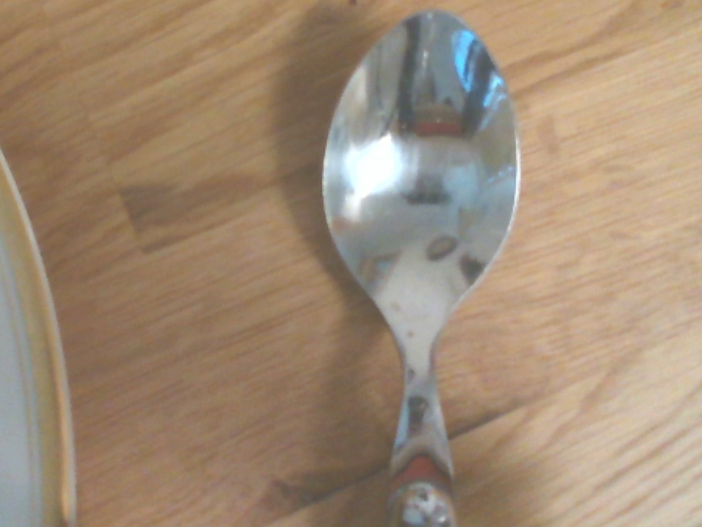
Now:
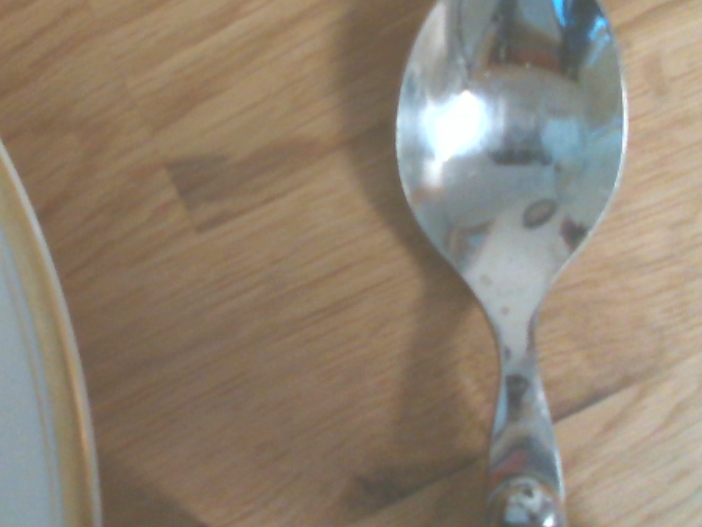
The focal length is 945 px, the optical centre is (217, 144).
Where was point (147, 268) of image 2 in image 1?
[97, 282]
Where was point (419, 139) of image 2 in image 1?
[342, 179]
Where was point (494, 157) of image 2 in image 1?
[407, 197]
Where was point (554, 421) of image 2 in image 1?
[450, 436]
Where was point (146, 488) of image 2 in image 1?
[84, 483]
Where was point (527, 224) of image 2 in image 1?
[431, 257]
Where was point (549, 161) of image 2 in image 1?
[453, 203]
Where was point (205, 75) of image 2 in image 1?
[159, 113]
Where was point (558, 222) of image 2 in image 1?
[457, 257]
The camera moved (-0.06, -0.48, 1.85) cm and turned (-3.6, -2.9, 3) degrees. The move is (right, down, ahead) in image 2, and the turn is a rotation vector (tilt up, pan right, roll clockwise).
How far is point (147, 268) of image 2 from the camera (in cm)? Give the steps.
Match in image 1: (97, 282)
Lens distortion: small
Without the rotation = (97, 282) rotated by (3.6, 2.9, -3) degrees = (152, 226)
Disparity in y = 226 − 268 = -42 px
Pixels from centre = 226 − 144 = 82 px
Depth = (focal length × move down − pixels from centre × move ahead) / disparity = (945 × (-0.48) − 82 × 1.85) / (-42) = (-453.6 − 151.7) / (-42) = -605.3 / (-42) = 14.4 cm
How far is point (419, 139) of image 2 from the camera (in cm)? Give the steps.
Match in image 1: (342, 179)
Lens distortion: small
Without the rotation = (342, 179) rotated by (3.6, 2.9, -3) degrees = (391, 112)
Disparity in x = 391 − 419 = -28 px
Pixels from centre = 391 − 217 = 174 px
Depth = (focal length × move right − pixels from centre × move ahead) / disparity = (945 × (-0.06) − 174 × 1.85) / (-28) = (-56.7 − 321.9) / (-28) = -378.6 / (-28) = 13.5 cm
